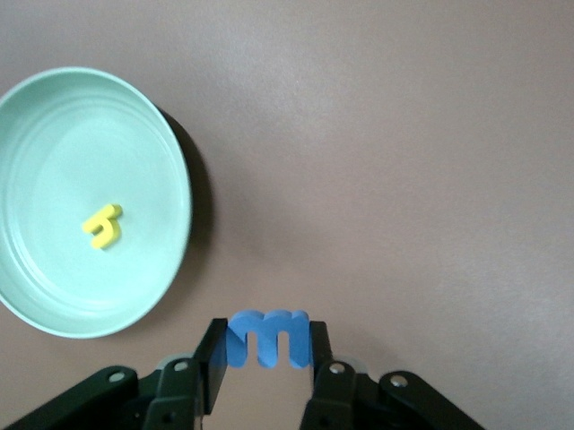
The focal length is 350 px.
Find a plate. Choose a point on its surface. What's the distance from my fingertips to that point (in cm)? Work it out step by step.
Where the fingertips would meet: pixel (267, 350), depth: about 16.4 cm
Plate: pixel (88, 145), depth: about 27.8 cm
Ahead = object depth - fingertip depth = 27.8 - 16.4 = 11.4 cm
Right of the fingertips: about -15.2 cm
Down from the fingertips: about -12.1 cm
Total distance = sqrt(ahead^2 + right^2 + down^2) = sqrt(11.4^2 + (-15.2)^2 + (-12.1)^2) = 22.5 cm
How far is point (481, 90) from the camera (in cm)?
22.0
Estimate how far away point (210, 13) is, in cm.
25.6
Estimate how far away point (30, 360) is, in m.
0.303
